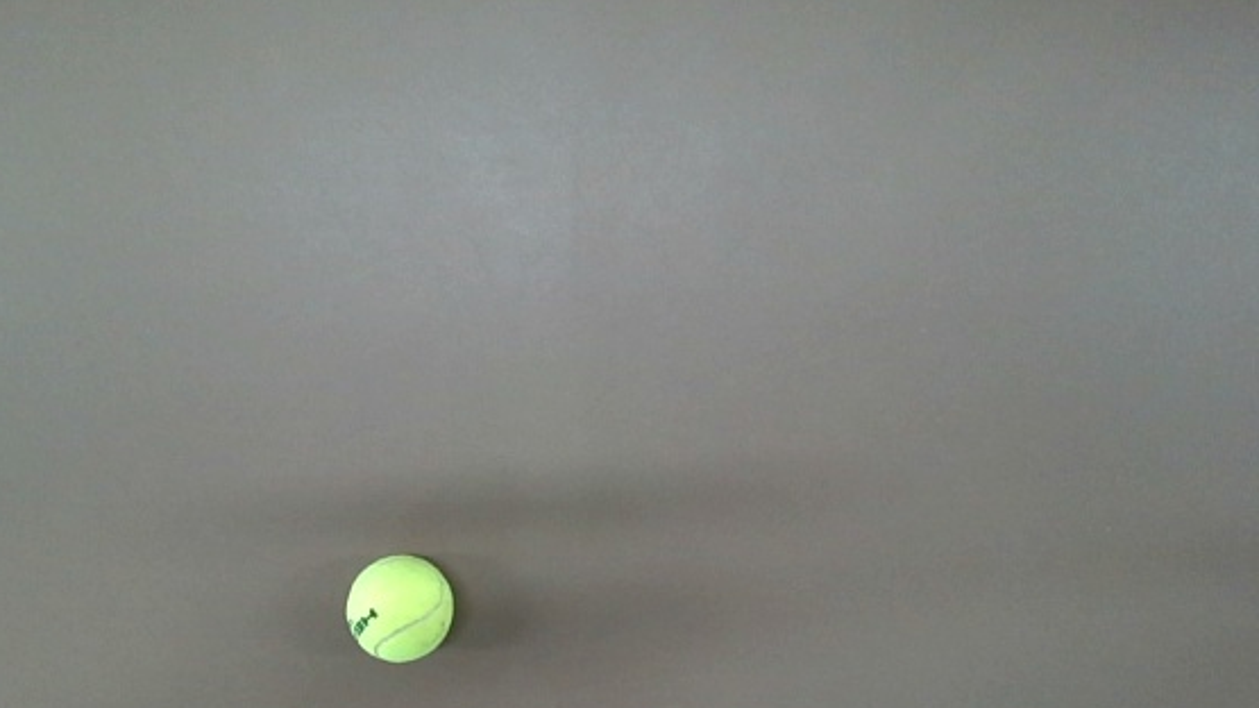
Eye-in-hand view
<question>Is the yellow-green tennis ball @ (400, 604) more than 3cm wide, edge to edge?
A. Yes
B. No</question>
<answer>A. Yes</answer>
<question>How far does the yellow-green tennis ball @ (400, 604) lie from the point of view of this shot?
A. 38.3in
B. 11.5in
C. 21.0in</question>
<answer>C. 21.0in</answer>
